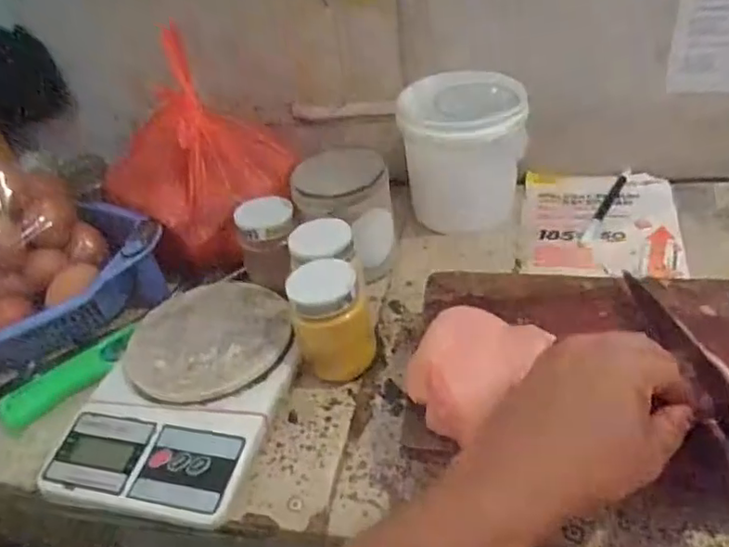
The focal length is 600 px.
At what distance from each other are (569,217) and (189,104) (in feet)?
1.286

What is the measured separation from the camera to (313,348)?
17.76 inches

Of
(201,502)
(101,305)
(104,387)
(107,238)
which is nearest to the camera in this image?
(201,502)

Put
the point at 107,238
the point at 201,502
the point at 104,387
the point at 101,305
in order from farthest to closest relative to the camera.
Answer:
1. the point at 107,238
2. the point at 101,305
3. the point at 104,387
4. the point at 201,502

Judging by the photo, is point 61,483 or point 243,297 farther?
point 243,297

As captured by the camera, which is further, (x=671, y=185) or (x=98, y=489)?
(x=671, y=185)

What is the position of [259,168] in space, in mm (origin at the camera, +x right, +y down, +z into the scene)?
(-104, -104, 597)

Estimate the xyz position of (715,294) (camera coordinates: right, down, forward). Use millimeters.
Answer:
(251, 15, 430)

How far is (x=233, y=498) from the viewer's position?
1.297ft

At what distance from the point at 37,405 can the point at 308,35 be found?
448 millimetres

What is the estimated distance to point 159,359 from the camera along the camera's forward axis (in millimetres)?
473

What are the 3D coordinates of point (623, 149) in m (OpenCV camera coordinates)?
(0.294, -0.141, 0.684)

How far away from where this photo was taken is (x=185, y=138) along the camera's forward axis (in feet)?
1.894

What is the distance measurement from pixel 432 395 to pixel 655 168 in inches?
17.78

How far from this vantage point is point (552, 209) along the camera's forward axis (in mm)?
622

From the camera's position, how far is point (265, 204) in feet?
1.764

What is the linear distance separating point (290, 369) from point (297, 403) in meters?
0.027

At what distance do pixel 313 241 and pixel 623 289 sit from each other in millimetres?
240

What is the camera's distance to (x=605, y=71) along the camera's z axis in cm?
66.1

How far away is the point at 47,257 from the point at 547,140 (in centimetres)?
56.0

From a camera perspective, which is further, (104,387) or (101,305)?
(101,305)

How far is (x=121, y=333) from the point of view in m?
0.551

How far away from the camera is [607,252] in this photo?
1.828ft
